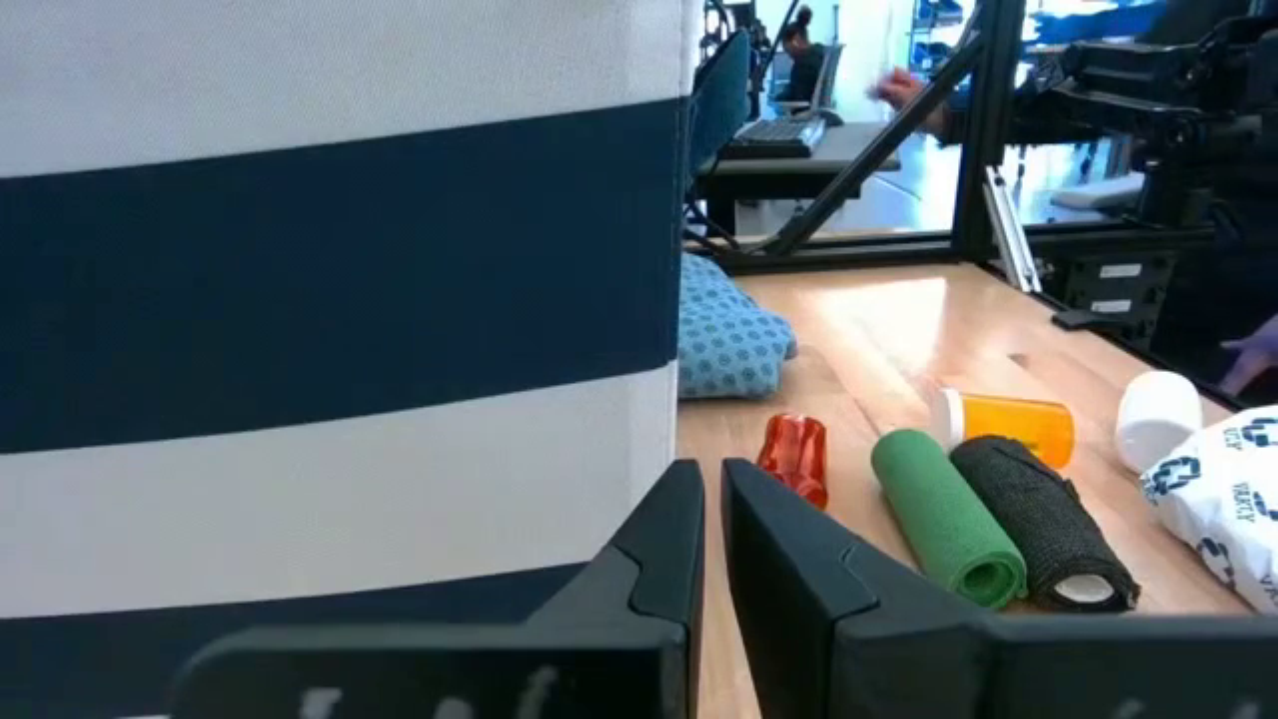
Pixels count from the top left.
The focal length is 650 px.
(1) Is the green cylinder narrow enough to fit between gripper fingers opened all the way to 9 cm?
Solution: Yes
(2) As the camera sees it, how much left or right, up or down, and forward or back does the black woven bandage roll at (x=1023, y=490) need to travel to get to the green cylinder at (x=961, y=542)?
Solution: Left: 4.4 cm / down: 1.7 cm / back: 2.8 cm
